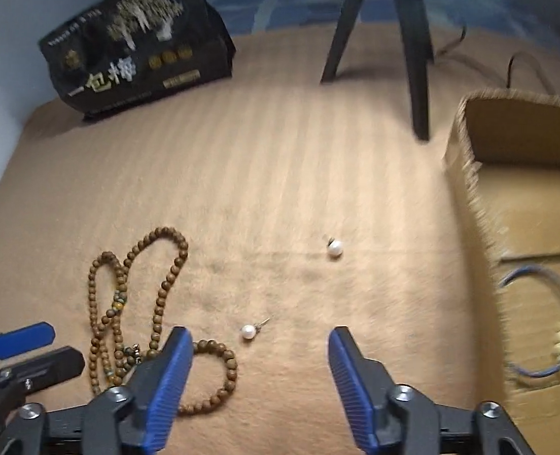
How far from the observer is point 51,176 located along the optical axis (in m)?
0.338

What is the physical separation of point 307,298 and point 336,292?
0.059 feet

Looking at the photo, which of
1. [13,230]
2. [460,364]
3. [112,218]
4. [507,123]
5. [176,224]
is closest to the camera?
[460,364]

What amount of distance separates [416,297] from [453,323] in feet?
0.092

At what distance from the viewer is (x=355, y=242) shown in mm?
196

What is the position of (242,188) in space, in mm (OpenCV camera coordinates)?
(-29, -30, 240)

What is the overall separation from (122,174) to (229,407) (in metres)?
0.247

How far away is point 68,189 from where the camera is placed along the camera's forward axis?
0.309 meters

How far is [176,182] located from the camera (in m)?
0.263

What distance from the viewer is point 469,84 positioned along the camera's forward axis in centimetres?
24.9

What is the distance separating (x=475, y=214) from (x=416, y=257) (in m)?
0.062

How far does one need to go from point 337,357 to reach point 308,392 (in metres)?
0.069

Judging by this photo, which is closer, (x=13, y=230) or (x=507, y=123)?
(x=507, y=123)

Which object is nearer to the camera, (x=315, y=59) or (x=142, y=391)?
(x=142, y=391)

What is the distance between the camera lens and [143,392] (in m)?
0.072

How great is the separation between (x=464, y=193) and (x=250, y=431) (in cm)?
18.0

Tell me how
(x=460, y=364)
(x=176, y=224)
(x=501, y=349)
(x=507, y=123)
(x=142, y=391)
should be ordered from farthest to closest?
(x=176, y=224), (x=507, y=123), (x=460, y=364), (x=501, y=349), (x=142, y=391)

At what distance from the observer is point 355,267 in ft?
0.615

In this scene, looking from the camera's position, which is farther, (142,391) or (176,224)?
(176,224)

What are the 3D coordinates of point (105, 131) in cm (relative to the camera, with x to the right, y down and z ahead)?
(-22.5, -13.1, 34.9)

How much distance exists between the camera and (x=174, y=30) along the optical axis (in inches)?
11.03

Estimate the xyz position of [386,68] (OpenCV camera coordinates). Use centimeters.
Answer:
(11.2, -16.6, 28.2)

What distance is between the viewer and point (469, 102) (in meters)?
0.156
